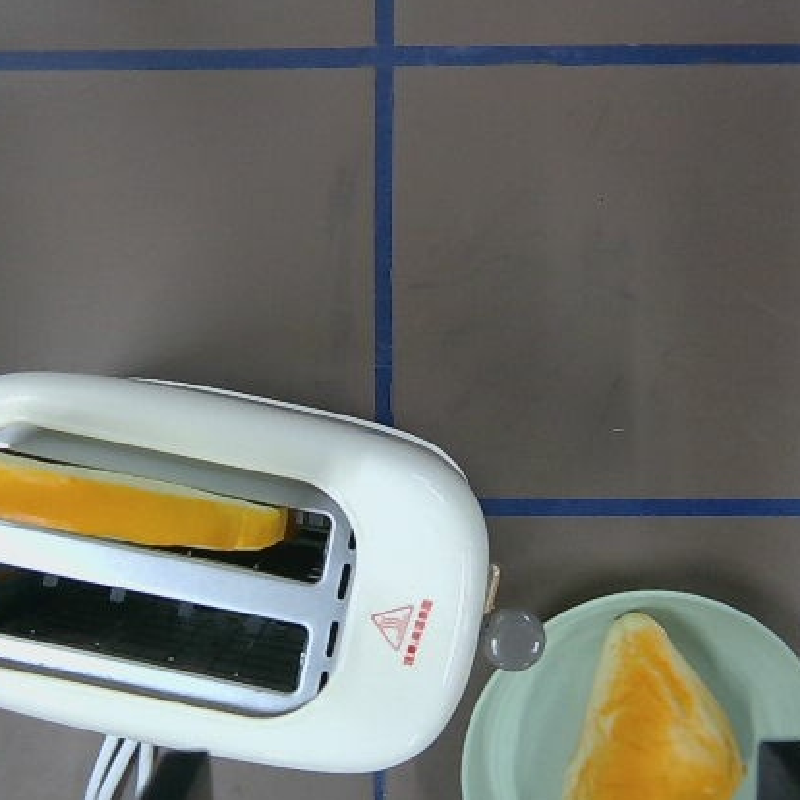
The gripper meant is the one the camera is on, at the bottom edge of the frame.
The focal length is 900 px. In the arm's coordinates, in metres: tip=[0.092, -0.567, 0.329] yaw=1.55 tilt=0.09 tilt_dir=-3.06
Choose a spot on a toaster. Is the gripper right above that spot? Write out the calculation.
Toaster: pixel (312, 652)
Going straight down, the gripper lands at: (450, 588)
Error right in the picture ≈ -0.052 m
Error up in the picture ≈ -0.024 m
Picture right, in the arm's axes = (cos(yaw), sin(yaw)) = (cos(1.55), sin(1.55)) = (0.021, 1.000)
Picture up, in the arm's axes = (-sin(yaw), cos(yaw)) = (-1.000, 0.021)
Move = error right × picture right + error up × picture up = -0.052 × (0.021, 1.000) + (-0.024) × (-1.000, 0.021) = (0.023, -0.053) m
Goal = tip + move = (0.092, -0.567) + (0.023, -0.053) = (0.115, -0.620) m
Distance to move = √(0.023² + (-0.053)²) = 0.058 m
Lined up (within 0.02 m)? 0.058 ≥ 0.02, so no
